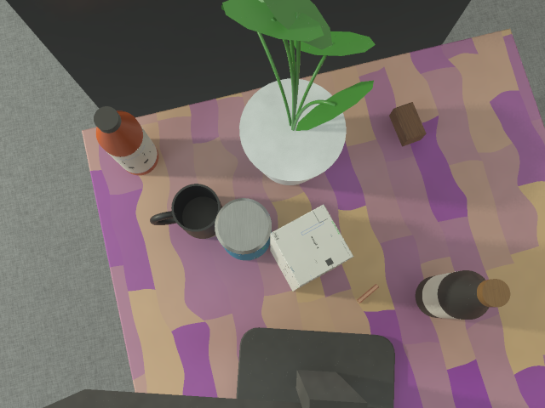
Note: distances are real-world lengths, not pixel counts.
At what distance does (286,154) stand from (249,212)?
0.09 meters

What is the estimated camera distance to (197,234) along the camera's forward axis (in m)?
0.81

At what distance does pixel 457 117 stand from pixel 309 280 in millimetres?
410

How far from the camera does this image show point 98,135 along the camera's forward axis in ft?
2.44

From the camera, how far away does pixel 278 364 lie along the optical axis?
82.3cm

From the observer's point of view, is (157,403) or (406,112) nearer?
(157,403)

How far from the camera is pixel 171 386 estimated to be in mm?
827

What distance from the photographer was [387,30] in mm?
1091

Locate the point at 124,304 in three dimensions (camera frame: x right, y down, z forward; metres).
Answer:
(-0.214, 0.146, 0.847)

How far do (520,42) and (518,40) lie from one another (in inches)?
0.44

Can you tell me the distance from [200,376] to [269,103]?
0.40m

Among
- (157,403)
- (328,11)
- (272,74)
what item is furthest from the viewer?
(272,74)

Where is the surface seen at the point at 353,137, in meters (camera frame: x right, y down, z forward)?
(0.124, -0.102, 0.892)

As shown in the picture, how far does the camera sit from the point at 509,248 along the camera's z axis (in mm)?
863

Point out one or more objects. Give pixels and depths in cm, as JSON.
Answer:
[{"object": "mug", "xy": [192, 211], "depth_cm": 86.7}, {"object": "block", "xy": [407, 124], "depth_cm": 85.8}]

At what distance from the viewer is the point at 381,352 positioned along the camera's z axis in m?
0.83

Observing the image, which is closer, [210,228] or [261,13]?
[261,13]

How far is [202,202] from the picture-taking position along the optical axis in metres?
0.87
